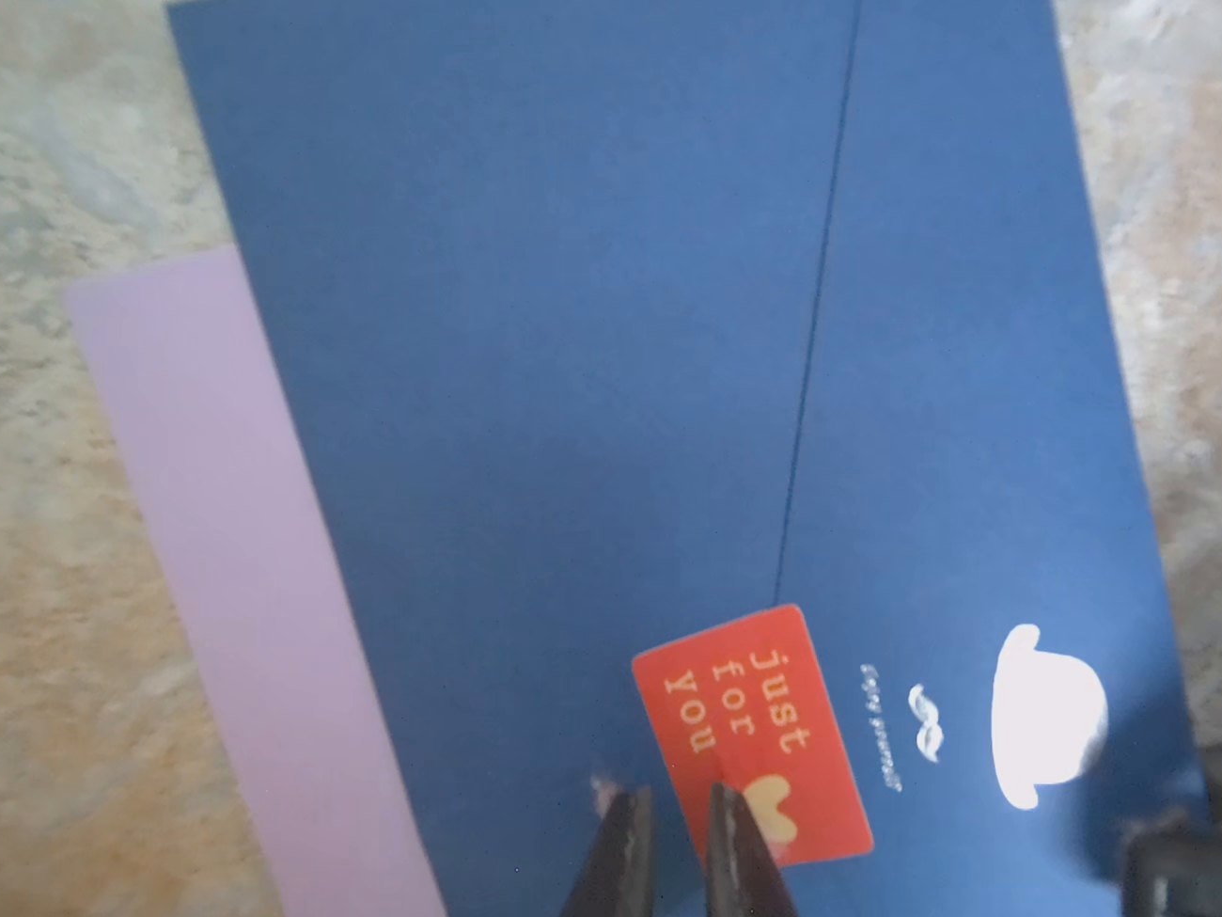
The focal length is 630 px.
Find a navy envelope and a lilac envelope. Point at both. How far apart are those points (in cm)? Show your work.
Navy envelope: pixel (650, 164), depth ~ 8.4 cm
Lilac envelope: pixel (167, 321), depth ~ 8.1 cm
Offset in the image plane ~ 6.5 cm
Depth offset = 8.4 - 8.1 = 0.3 cm
Straight-line distance = sqrt(offset in the image plane**2 + depth offset**2) = sqrt(6.5**2 + 0.3**2) = 6.5 cm
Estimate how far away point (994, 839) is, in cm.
9.5
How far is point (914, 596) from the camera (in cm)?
9.1
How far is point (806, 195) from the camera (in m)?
0.086
